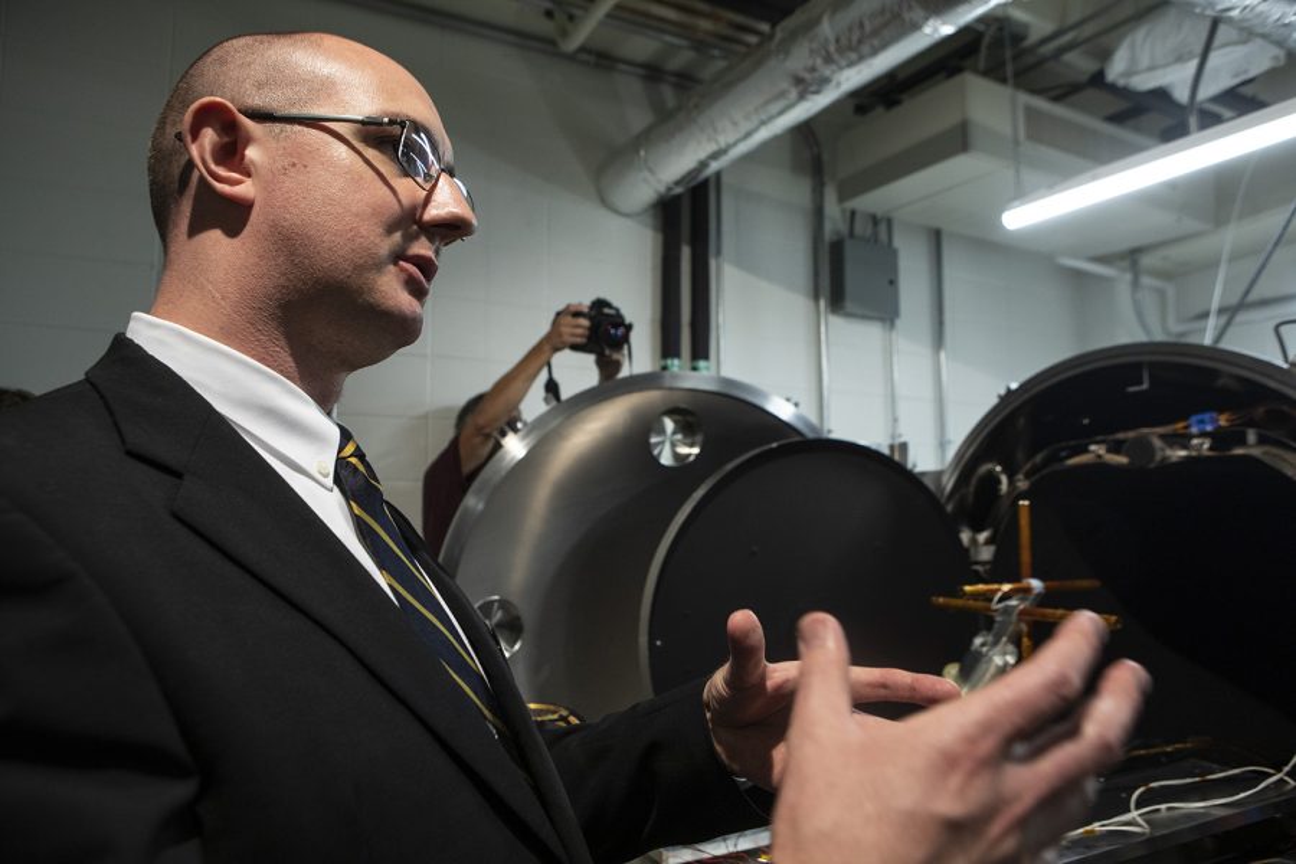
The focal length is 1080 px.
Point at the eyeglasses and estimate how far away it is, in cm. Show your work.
Pixel: (406, 149)
Edge pixels: (242, 108), (470, 195)
Size in the image = √((470 - 242)² + (195 - 108)²) = 244 px
Real size ≈ 18.4 cm
Depth = focal length × real size / size in the image = 1080 × 18.4 / 244 = 81.4 cm
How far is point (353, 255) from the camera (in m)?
0.772
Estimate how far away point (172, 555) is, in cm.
60.3
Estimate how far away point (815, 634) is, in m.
0.569
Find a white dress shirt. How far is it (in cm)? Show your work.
Pixel: (268, 422)
Edge pixels: (144, 313), (470, 650)
Size in the image = √((470 - 144)² + (650 - 313)²) = 469 px
Real size ≈ 32.0 cm
Depth = focal length × real size / size in the image = 1080 × 32.0 / 469 = 73.7 cm
